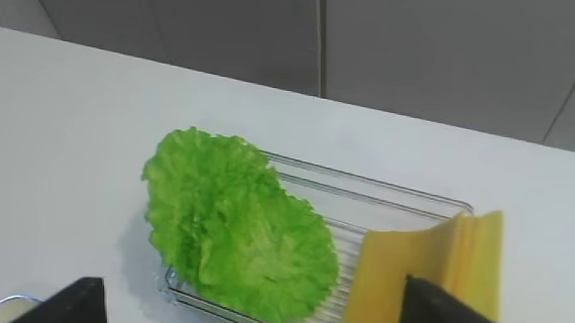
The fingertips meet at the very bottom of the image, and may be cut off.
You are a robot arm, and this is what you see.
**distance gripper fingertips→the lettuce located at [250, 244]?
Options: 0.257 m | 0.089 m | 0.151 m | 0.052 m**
0.257 m

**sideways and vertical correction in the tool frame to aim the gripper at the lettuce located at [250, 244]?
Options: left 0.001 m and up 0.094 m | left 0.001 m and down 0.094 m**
left 0.001 m and down 0.094 m

